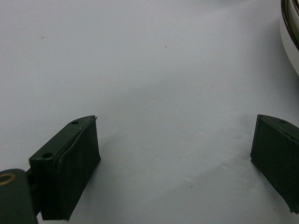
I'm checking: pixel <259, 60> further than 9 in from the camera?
no

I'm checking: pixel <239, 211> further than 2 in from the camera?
yes

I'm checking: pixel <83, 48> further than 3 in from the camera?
yes

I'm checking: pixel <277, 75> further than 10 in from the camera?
no

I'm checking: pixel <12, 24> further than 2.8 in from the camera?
yes

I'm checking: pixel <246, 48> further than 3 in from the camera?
yes

